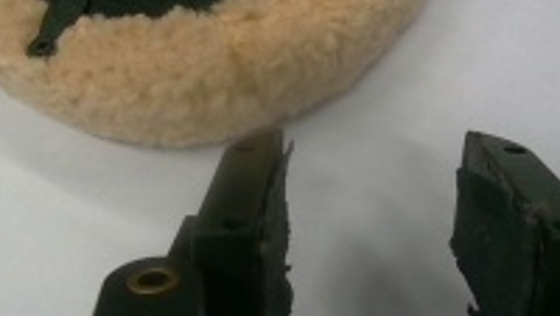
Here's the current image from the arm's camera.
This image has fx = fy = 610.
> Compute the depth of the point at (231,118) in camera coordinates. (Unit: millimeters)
128 millimeters
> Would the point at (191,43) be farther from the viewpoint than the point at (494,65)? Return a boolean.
false
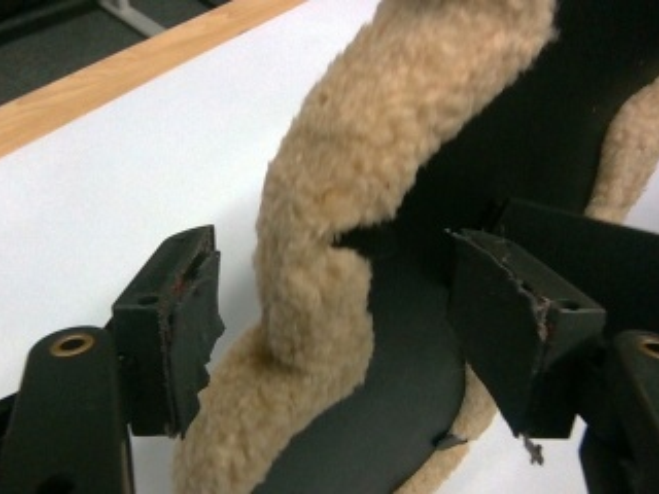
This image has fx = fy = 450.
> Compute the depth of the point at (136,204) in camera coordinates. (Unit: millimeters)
298 millimeters
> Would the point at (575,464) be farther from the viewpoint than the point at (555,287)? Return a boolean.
true
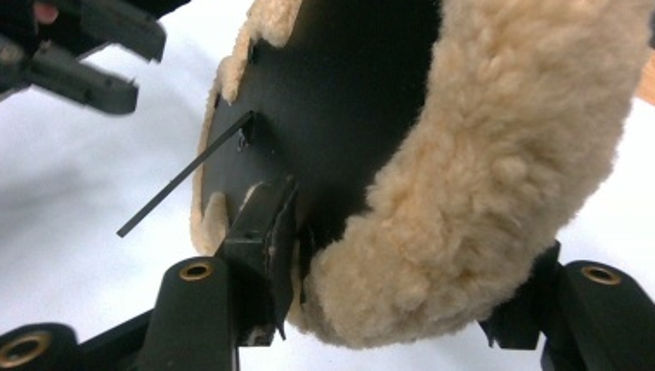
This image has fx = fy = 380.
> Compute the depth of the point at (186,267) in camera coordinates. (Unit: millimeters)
72 millimeters
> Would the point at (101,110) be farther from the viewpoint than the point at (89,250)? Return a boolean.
false
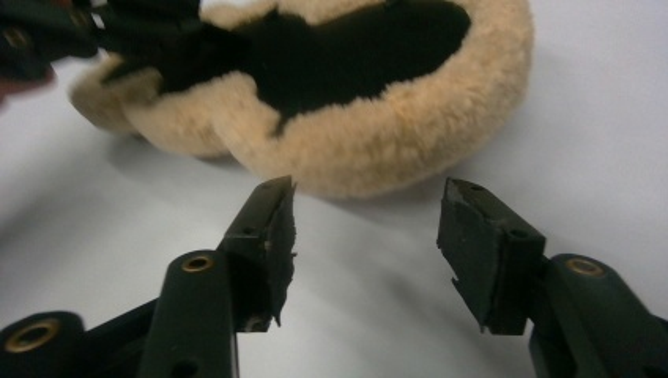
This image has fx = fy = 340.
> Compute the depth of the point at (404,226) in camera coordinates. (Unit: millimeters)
149 millimeters
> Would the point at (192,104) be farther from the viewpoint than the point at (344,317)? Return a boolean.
true
